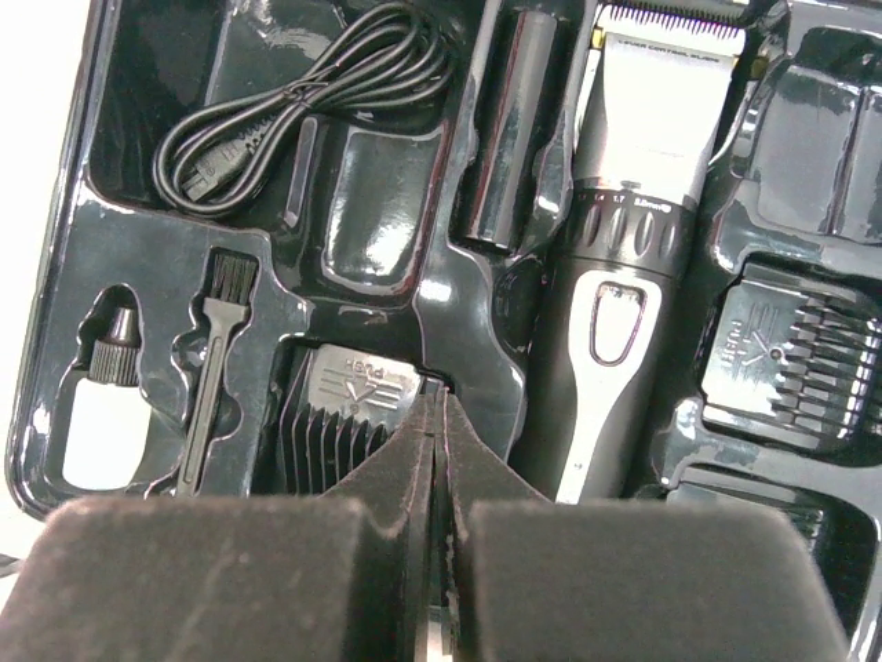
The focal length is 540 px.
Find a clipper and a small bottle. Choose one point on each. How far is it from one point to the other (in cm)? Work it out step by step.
Clipper: at (666, 58), depth ≈ 15.5 cm
Small bottle: at (112, 413), depth ≈ 15.8 cm
Gap in the image plane ≈ 19.2 cm
Depth gap = 15.8 - 15.5 = 0.3 cm
Total distance = √(gap in the image plane² + depth gap²) = √(19.2² + 0.3²) = 19.2 cm
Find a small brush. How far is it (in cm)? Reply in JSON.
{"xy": [225, 306], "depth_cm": 15.5}
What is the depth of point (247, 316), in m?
0.15
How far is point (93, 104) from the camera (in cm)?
15.2
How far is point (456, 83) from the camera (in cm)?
18.0
